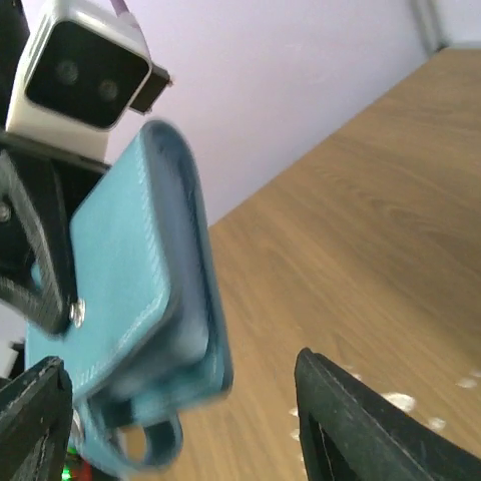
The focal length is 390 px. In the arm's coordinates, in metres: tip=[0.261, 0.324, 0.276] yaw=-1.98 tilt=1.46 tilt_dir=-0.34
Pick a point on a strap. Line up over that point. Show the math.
Strap: pixel (163, 436)
Going straight down, the gripper lands at: (183, 376)
Offset right in the picture ≈ -0.026 m
Offset up in the picture ≈ 0.006 m (measured in the arm's xy plane; from this camera angle, the point appears below the landing spot)
Picture right, in the arm's axes = (cos(yaw), sin(yaw)) = (cos(-1.98), sin(-1.98)) = (-0.398, -0.917)
Picture up, in the arm's axes = (-sin(yaw), cos(yaw)) = (0.917, -0.398)
Move = offset right · picture right + offset up · picture up = -0.026 · (-0.398, -0.917) + 0.006 · (0.917, -0.398) = (0.016, 0.021) m
Goal = tip + move = (0.261, 0.324) + (0.016, 0.021) = (0.277, 0.345) m
Length of the move = √(0.016² + 0.021²) = 0.026 m
Lined up before moving (within 0.02 m)? 0.026 ≥ 0.02, so no
